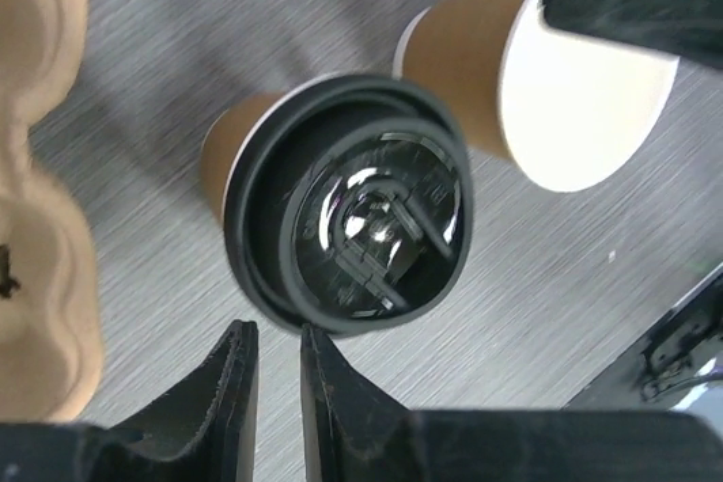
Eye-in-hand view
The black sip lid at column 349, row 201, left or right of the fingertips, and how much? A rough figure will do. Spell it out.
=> right two centimetres
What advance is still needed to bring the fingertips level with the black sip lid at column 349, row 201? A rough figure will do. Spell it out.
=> three centimetres
